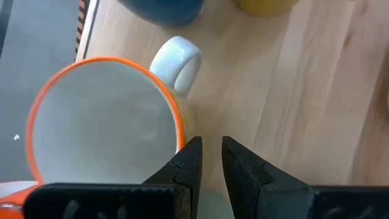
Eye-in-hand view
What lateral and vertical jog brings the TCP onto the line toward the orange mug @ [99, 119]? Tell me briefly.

Translate 6.7 cm to the left and 1.1 cm up.

